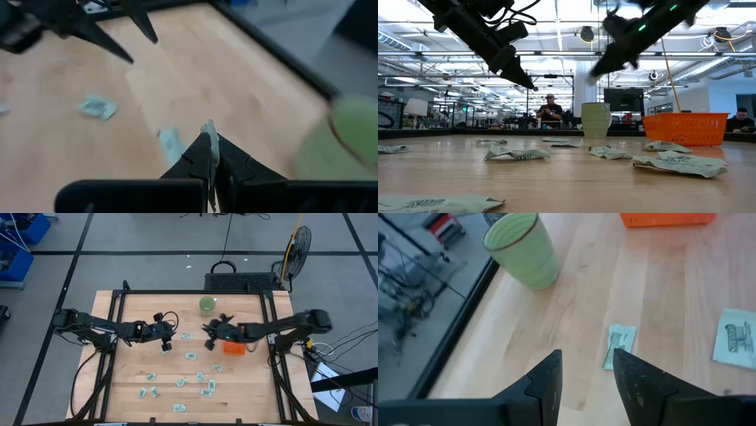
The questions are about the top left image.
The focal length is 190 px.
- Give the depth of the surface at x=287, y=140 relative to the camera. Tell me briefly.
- Seen from the camera, the surface at x=287, y=140 lies at a depth of 28 centimeters.
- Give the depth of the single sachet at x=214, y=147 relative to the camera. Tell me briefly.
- Seen from the camera, the single sachet at x=214, y=147 lies at a depth of 9 centimeters.
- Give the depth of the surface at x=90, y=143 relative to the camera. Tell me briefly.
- Seen from the camera, the surface at x=90, y=143 lies at a depth of 26 centimeters.
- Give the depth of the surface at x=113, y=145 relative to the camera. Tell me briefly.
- Seen from the camera, the surface at x=113, y=145 lies at a depth of 26 centimeters.
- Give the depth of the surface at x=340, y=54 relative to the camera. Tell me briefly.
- Seen from the camera, the surface at x=340, y=54 lies at a depth of 191 centimeters.
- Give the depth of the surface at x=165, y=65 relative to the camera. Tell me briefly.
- Seen from the camera, the surface at x=165, y=65 lies at a depth of 37 centimeters.
